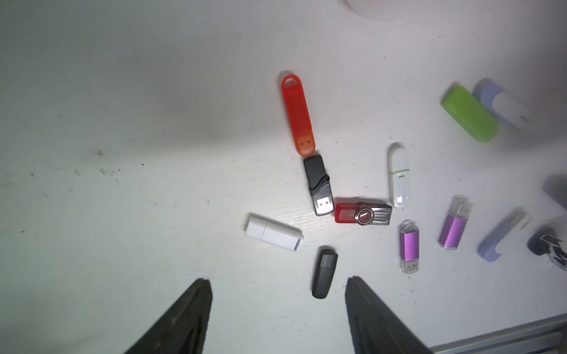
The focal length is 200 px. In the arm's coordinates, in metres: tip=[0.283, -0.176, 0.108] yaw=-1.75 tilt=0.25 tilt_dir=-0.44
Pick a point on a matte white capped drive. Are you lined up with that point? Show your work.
Matte white capped drive: pixel (272, 233)
Going straight down, the gripper lands at: (274, 205)
Error right in the picture ≈ -0.003 m
Error up in the picture ≈ -0.024 m
Picture right, in the arm's axes = (cos(yaw), sin(yaw)) = (cos(-1.75), sin(-1.75)) = (-0.178, -0.984)
Picture up, in the arm's axes = (-sin(yaw), cos(yaw)) = (0.984, -0.178)
Move = error right × picture right + error up × picture up = -0.003 × (-0.178, -0.984) + (-0.024) × (0.984, -0.178) = (-0.023, 0.007) m
New position = tip + move = (0.283, -0.176) + (-0.023, 0.007) = (0.260, -0.169) m
Distance to move = √((-0.023)² + 0.007²) = 0.024 m
Lined up (within 0.02 m)? 0.024 ≥ 0.02, so no
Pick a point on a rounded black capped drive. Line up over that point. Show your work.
Rounded black capped drive: pixel (324, 272)
Going straight down, the gripper lands at: (274, 205)
Error right in the picture ≈ 0.051 m
Error up in the picture ≈ -0.067 m
Picture right, in the arm's axes = (cos(yaw), sin(yaw)) = (cos(-1.75), sin(-1.75)) = (-0.178, -0.984)
Picture up, in the arm's axes = (-sin(yaw), cos(yaw)) = (0.984, -0.178)
Move = error right × picture right + error up × picture up = 0.051 × (-0.178, -0.984) + (-0.067) × (0.984, -0.178) = (-0.075, -0.038) m
New position = tip + move = (0.283, -0.176) + (-0.075, -0.038) = (0.208, -0.214) m
Distance to move = √((-0.075)² + (-0.038)²) = 0.084 m
Lined up to begin with (within 0.02 m)? 0.084 ≥ 0.02, so no
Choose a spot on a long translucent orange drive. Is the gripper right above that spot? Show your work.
Long translucent orange drive: pixel (297, 113)
Going straight down, the gripper lands at: (274, 205)
Error right in the picture ≈ 0.019 m
Error up in the picture ≈ 0.081 m
Picture right, in the arm's axes = (cos(yaw), sin(yaw)) = (cos(-1.75), sin(-1.75)) = (-0.178, -0.984)
Picture up, in the arm's axes = (-sin(yaw), cos(yaw)) = (0.984, -0.178)
Move = error right × picture right + error up × picture up = 0.019 × (-0.178, -0.984) + 0.081 × (0.984, -0.178) = (0.076, -0.033) m
New position = tip + move = (0.283, -0.176) + (0.076, -0.033) = (0.359, -0.209) m
Distance to move = √(0.076² + (-0.033)²) = 0.083 m
Lined up (within 0.02 m)? 0.083 ≥ 0.02, so no
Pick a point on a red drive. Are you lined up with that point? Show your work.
Red drive: pixel (363, 214)
Going straight down, the gripper lands at: (274, 205)
Error right in the picture ≈ 0.084 m
Error up in the picture ≈ -0.005 m
Picture right, in the arm's axes = (cos(yaw), sin(yaw)) = (cos(-1.75), sin(-1.75)) = (-0.178, -0.984)
Picture up, in the arm's axes = (-sin(yaw), cos(yaw)) = (0.984, -0.178)
Move = error right × picture right + error up × picture up = 0.084 × (-0.178, -0.984) + (-0.005) × (0.984, -0.178) = (-0.020, -0.082) m
New position = tip + move = (0.283, -0.176) + (-0.020, -0.082) = (0.263, -0.258) m
Distance to move = √((-0.020)² + (-0.082)²) = 0.084 m
Lined up (within 0.02 m)? 0.084 ≥ 0.02, so no
